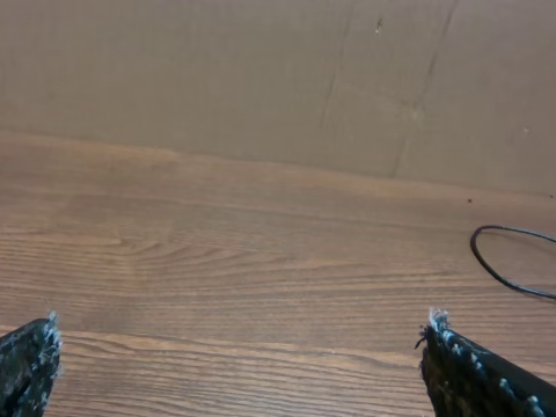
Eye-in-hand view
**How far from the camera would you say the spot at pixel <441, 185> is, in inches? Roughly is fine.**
26 in.

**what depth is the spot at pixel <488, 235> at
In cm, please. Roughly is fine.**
54 cm.

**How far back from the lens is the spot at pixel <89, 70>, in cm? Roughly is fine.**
53 cm.

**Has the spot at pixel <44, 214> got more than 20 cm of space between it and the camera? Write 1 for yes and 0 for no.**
1

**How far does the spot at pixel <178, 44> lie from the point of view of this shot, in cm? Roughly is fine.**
53 cm.

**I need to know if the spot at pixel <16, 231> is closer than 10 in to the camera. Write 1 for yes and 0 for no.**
0

